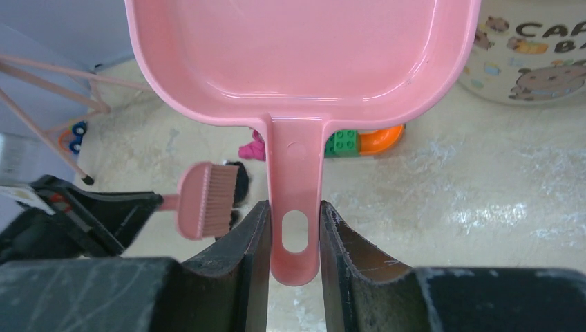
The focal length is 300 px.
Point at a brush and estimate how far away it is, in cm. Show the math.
Location: (200, 203)
Endpoints: (191, 239), (202, 163)
Size in pixels = √((202 − 191)² + (239 − 163)²) = 77 px
Real size ≈ 11.1 cm
Depth = focal length × real size / size in pixels = 300 × 11.1 / 77 = 43.2 cm
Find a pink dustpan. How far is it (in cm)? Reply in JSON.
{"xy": [300, 69], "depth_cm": 14.8}
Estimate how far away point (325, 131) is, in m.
0.131
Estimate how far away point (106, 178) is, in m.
0.741
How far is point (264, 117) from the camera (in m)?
0.130
